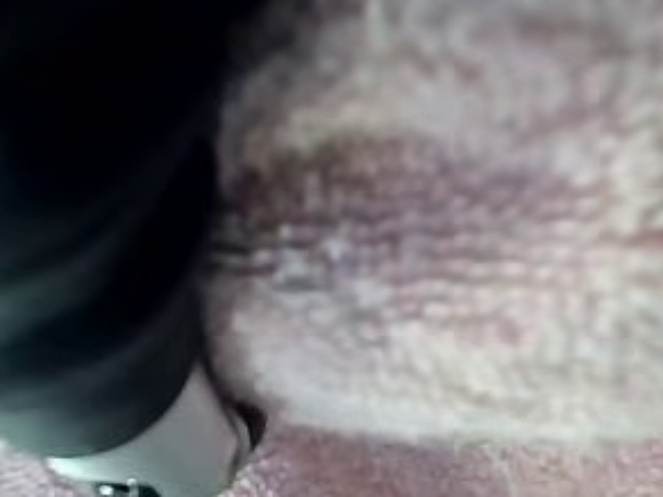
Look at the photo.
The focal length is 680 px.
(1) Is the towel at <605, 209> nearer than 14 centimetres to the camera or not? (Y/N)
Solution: Y
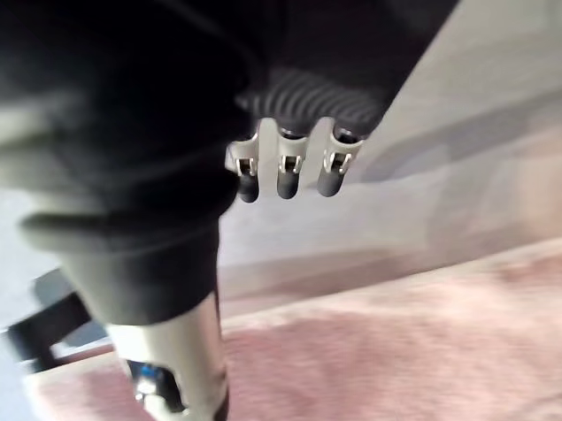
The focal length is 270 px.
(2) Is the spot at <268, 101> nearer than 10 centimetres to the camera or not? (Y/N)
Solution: Y
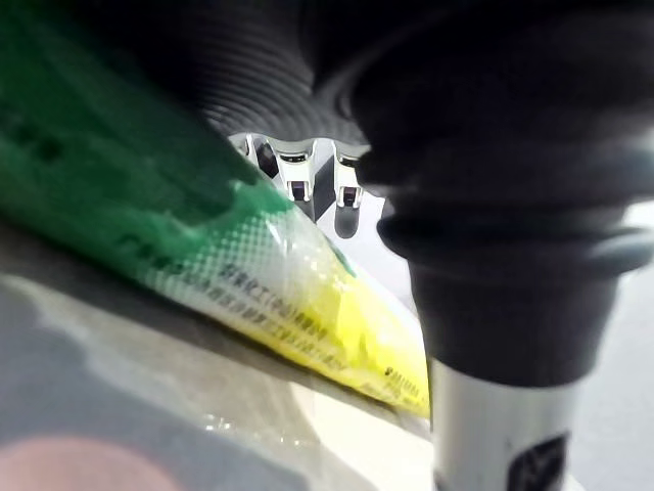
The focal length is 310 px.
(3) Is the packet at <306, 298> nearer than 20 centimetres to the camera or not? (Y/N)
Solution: Y
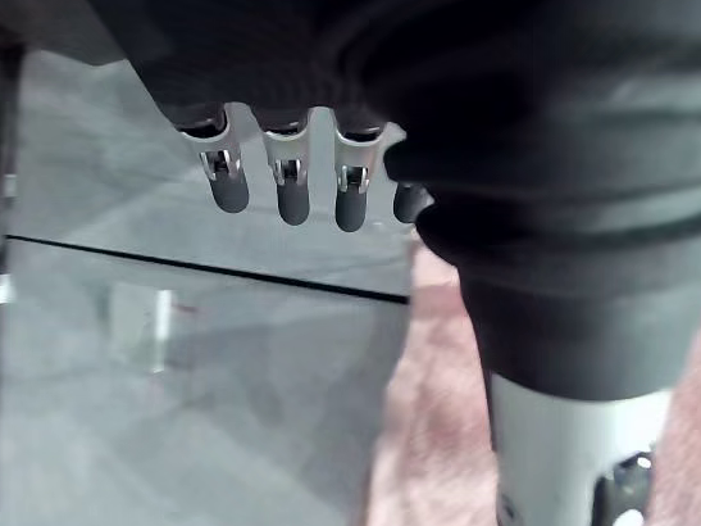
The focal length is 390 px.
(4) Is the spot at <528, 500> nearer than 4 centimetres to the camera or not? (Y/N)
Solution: N
